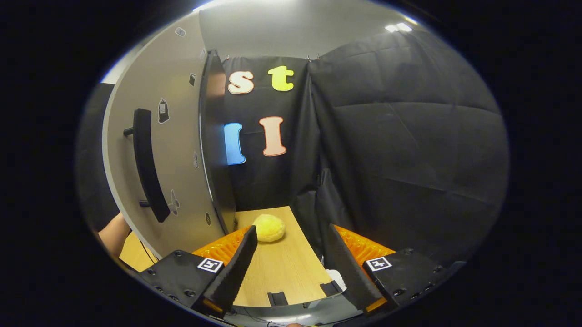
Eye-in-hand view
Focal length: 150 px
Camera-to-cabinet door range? 21.1 cm
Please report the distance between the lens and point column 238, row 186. 82.8 cm
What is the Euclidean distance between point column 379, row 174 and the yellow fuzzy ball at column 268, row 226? 48.7 cm
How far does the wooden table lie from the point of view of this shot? 37.7 cm
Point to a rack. rack not found
